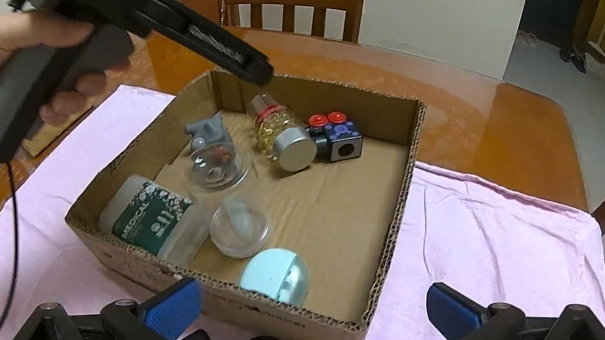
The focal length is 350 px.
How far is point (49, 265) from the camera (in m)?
0.284
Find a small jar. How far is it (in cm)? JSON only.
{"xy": [283, 137], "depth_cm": 32.3}
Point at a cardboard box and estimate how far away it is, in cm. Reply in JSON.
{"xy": [338, 213], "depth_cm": 31.3}
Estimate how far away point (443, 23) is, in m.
1.713
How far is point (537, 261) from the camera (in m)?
0.288
